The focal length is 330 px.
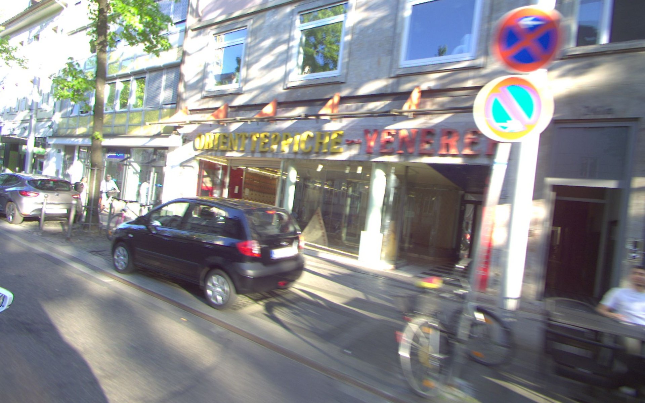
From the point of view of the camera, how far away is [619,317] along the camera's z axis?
12.0 ft

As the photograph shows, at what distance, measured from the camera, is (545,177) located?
677cm

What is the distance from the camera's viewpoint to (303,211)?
1939cm

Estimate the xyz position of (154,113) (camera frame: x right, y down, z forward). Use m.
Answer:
(-7.37, -4.07, 14.42)

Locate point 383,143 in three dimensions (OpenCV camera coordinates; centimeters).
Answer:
(154, -167, 859)

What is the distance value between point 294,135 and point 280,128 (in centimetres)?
61

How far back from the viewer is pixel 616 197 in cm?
783

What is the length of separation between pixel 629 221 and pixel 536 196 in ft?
4.93

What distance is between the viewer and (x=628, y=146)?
6218mm

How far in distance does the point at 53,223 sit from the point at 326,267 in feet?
29.7

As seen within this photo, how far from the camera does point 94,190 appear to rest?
894 centimetres

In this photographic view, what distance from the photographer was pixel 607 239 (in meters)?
8.25

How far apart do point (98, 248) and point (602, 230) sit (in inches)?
498

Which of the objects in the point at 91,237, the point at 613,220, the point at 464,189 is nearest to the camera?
the point at 613,220

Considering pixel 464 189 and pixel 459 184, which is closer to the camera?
pixel 459 184

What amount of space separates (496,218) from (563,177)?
1.48 metres

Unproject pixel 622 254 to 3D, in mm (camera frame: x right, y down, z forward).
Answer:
(5513, 779, 6124)

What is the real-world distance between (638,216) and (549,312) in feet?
7.45

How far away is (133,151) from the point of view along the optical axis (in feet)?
52.0

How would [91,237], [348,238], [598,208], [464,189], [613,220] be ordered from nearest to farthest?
[613,220] → [91,237] → [598,208] → [464,189] → [348,238]

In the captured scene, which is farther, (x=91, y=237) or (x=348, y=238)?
(x=348, y=238)

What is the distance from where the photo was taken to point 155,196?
16.1 m

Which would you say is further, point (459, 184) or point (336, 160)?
point (459, 184)
